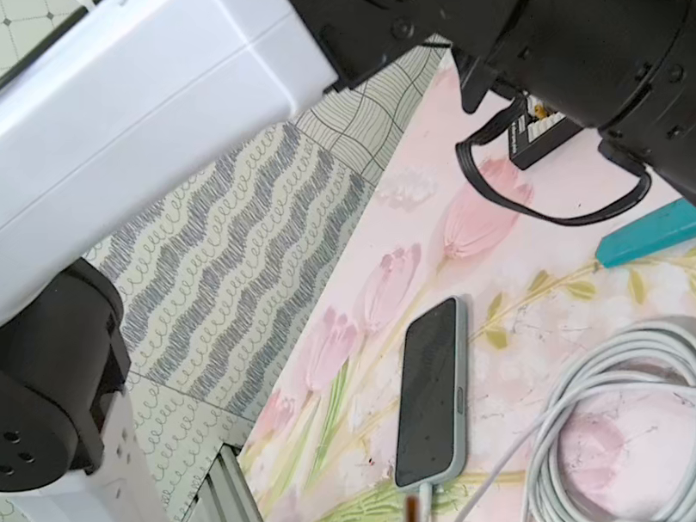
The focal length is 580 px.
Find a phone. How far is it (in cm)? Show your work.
Location: (435, 338)
Edges: (428, 484), (443, 301)
Size in the image = √((443 - 428)² + (484 - 301)²) = 184 px
Real size ≈ 14.8 cm
Distance = focal length · real size / size in the image = 580 · 14.8 / 184 = 46.7 cm
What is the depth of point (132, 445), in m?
0.358
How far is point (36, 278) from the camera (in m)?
0.219
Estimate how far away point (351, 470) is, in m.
0.533
